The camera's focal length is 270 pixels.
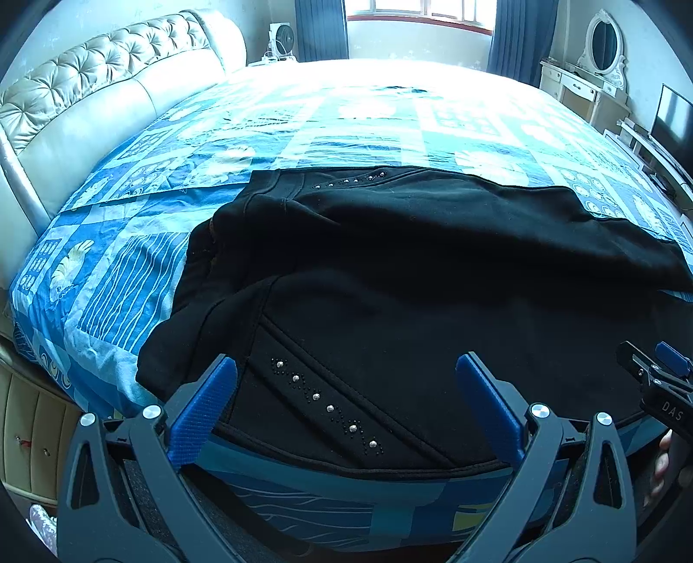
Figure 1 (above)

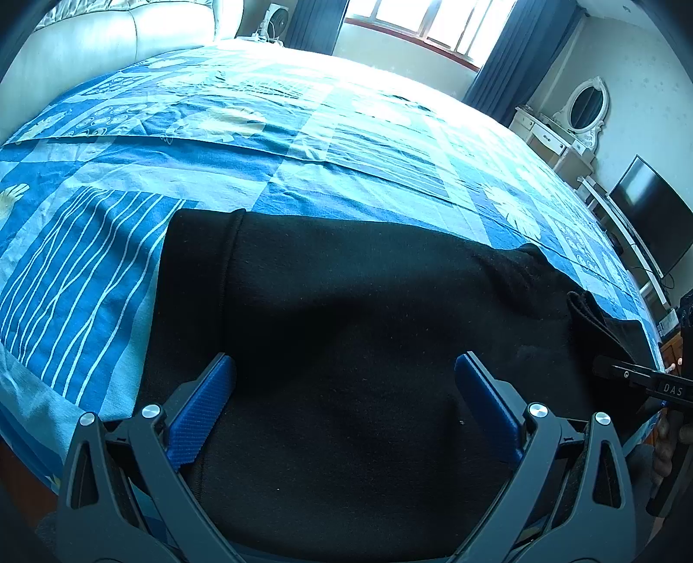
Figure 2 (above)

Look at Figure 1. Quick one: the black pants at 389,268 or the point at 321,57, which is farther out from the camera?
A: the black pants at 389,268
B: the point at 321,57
B
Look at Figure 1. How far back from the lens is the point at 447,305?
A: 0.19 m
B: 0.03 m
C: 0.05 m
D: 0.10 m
A
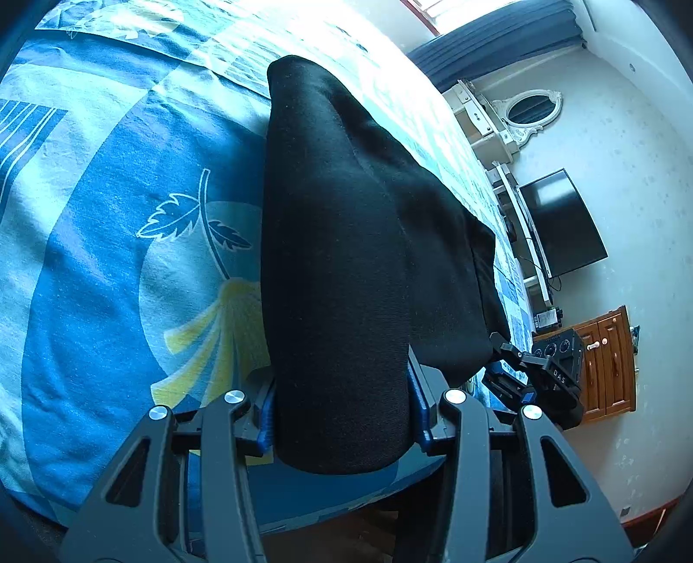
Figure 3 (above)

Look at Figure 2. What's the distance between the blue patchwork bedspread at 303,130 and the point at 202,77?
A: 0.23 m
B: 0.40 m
B
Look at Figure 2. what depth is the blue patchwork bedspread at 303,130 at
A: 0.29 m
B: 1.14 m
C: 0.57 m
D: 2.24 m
A
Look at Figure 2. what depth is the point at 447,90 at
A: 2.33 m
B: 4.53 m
A
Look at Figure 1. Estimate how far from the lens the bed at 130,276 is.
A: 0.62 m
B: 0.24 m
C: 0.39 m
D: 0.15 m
B
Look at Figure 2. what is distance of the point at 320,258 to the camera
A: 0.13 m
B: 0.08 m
A
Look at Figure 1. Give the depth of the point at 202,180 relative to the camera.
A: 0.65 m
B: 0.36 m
B
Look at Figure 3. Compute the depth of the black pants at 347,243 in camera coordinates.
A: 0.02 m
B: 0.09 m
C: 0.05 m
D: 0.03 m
B
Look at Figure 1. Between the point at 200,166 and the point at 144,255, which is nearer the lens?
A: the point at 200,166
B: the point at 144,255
B
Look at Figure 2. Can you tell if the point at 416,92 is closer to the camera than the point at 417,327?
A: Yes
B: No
B
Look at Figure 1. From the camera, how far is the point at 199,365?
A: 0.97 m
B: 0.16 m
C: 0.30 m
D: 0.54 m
B
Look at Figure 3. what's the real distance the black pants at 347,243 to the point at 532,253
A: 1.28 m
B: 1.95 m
B
